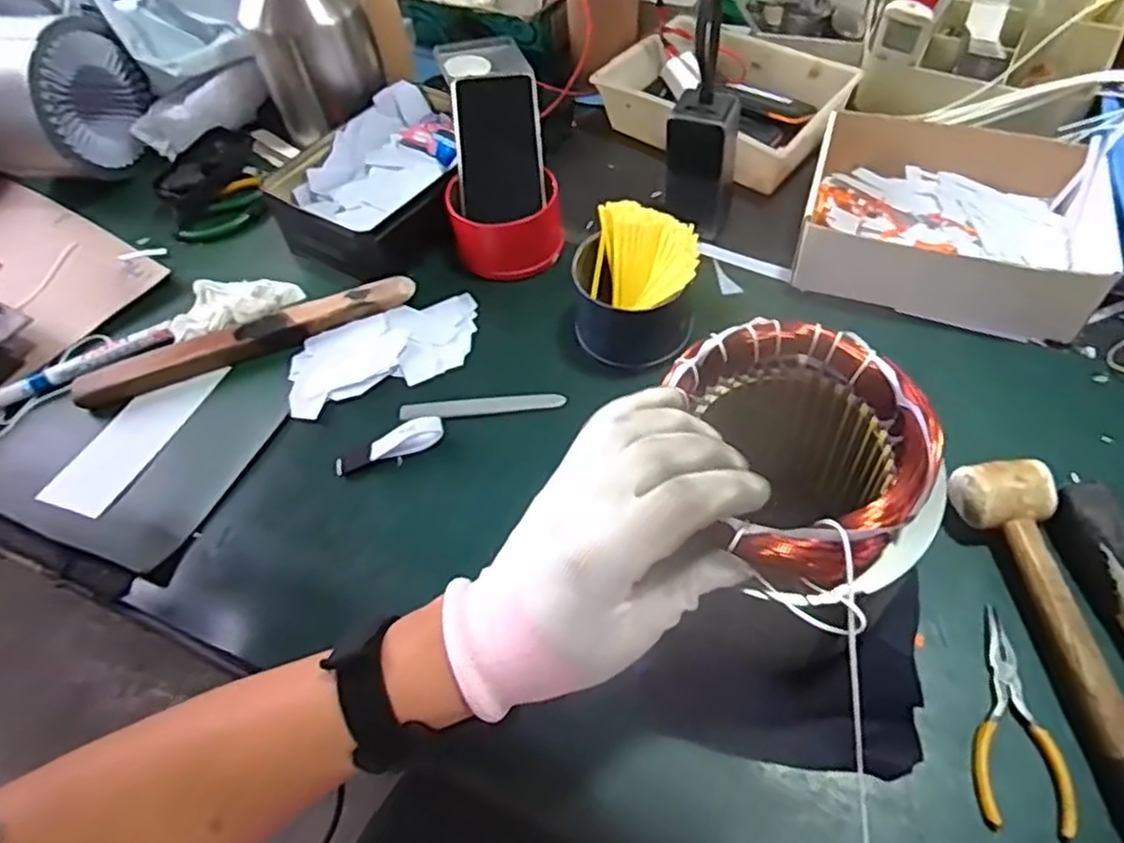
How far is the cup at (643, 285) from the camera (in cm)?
57.9
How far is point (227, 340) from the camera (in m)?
0.596
